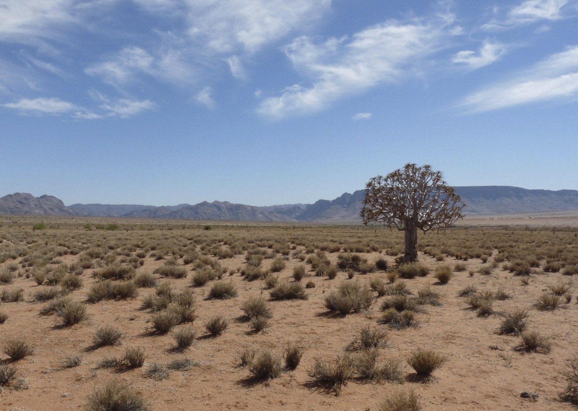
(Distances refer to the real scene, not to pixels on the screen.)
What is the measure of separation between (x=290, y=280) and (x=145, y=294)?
5.92 meters

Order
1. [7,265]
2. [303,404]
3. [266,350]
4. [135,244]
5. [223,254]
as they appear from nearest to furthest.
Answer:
[303,404] < [266,350] < [7,265] < [223,254] < [135,244]

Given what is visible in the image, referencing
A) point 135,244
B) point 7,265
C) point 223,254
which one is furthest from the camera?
point 135,244

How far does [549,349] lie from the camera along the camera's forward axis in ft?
25.0

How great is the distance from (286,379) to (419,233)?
49.6 m

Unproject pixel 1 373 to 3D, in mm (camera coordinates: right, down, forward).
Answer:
(-4812, 2810, 6242)

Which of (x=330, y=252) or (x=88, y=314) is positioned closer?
(x=88, y=314)

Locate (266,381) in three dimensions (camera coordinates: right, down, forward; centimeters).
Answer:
(-39, 302, 641)

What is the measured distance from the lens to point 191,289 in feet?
45.9

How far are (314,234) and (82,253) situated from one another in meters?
29.8

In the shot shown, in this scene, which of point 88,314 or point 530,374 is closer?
point 530,374

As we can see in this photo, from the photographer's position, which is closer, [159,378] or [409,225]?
[159,378]

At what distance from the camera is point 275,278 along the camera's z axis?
14.6 metres

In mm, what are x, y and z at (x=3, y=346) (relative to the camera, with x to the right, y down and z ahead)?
(-6014, 2983, 7875)

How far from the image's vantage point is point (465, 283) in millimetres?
15086

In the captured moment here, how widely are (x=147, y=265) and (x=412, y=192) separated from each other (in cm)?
1489

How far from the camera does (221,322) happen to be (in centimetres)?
911

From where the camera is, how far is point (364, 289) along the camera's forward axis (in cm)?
1210

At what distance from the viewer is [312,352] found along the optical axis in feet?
25.5

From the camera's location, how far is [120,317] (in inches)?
407

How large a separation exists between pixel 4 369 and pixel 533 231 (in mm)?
63644

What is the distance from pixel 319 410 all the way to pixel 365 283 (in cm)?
947

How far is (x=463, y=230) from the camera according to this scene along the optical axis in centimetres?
6244
